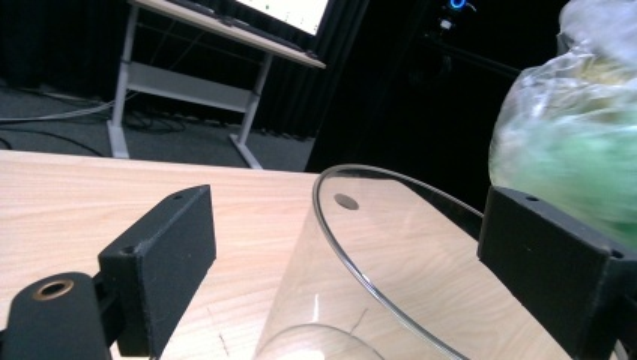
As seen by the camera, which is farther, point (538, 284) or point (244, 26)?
point (244, 26)

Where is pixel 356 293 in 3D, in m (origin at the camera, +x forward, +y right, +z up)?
(0.115, 0.013, -0.040)

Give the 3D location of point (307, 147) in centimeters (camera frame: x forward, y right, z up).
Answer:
(301.7, -10.6, 30.1)

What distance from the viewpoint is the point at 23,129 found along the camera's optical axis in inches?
63.04

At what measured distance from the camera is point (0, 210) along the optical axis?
270mm

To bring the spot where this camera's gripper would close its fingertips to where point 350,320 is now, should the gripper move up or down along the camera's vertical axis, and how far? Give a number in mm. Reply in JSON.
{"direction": "down", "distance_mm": 43}

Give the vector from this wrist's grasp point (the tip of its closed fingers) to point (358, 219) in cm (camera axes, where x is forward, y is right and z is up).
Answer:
(9.2, 1.5, -1.7)

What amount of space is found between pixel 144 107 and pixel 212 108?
484 mm

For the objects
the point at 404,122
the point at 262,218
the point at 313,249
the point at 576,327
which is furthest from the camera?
the point at 404,122

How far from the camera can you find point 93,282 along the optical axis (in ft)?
0.200

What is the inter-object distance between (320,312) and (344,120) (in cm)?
169.5

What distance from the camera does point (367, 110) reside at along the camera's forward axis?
5.835 ft

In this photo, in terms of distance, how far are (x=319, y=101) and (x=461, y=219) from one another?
283.4 cm

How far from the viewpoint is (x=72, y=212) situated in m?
0.297

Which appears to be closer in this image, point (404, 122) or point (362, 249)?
point (362, 249)

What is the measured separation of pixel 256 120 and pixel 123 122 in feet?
3.318

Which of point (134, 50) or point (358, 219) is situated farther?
point (134, 50)

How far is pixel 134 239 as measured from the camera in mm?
65

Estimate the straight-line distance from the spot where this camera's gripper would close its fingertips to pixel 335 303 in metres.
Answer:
0.041

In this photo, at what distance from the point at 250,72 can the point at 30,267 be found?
2326 millimetres

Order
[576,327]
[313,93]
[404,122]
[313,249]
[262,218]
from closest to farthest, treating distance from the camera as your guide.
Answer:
[576,327]
[313,249]
[262,218]
[404,122]
[313,93]

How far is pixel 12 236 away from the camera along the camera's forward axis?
25.4 cm

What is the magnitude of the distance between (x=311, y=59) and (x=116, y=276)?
203.7cm

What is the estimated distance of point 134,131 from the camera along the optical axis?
2.013 m

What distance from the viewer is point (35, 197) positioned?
295 mm

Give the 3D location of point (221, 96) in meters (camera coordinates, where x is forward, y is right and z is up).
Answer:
(2.198, -0.656, 0.565)

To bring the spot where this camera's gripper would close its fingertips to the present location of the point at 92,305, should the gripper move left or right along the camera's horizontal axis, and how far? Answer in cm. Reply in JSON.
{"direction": "left", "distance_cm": 4.6}
